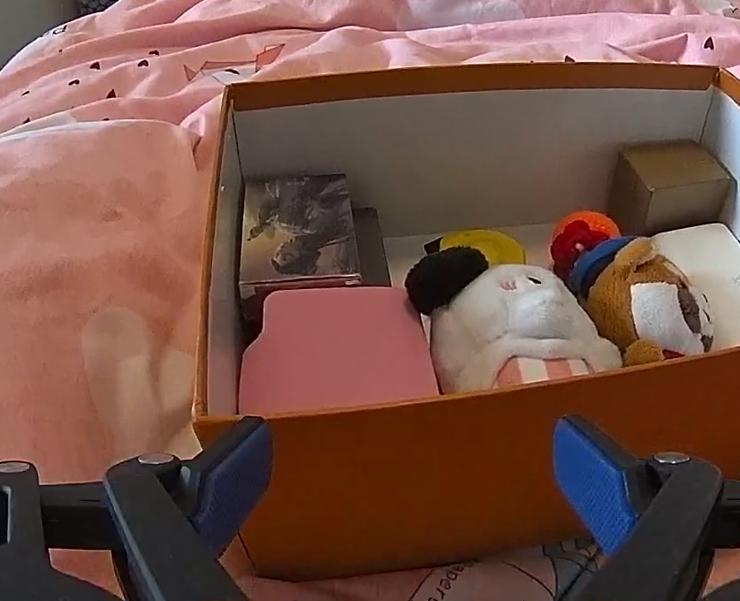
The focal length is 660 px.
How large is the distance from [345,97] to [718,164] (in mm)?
224

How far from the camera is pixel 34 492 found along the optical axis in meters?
0.084

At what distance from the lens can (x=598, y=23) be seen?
0.580 metres

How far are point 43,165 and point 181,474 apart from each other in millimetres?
259

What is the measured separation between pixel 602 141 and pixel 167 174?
0.857 ft

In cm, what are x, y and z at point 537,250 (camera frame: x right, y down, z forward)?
(10.0, -2.9, 38.3)

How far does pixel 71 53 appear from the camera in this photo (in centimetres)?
53.1

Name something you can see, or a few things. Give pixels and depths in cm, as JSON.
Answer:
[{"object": "pink case", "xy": [332, 353], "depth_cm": 26.8}, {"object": "white plush", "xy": [518, 318], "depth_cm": 25.2}, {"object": "brown dog plush", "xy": [651, 300], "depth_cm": 26.6}, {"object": "open orange box", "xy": [500, 460], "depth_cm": 19.8}, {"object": "gold box", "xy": [673, 186], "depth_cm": 34.1}, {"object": "picture box", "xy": [301, 230], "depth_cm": 31.9}]

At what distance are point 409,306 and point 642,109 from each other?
19.4cm

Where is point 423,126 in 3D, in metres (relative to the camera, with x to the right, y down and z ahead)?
(0.029, -0.094, 0.347)

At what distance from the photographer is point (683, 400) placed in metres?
0.193

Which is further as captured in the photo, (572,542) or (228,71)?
(228,71)

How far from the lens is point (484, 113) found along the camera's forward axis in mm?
346

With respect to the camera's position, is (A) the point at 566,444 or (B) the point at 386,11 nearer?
(A) the point at 566,444

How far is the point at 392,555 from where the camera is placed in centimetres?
23.7

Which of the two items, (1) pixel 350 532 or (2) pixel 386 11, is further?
(2) pixel 386 11

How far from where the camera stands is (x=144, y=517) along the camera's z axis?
8.1 centimetres

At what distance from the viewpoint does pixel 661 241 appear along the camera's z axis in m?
0.348
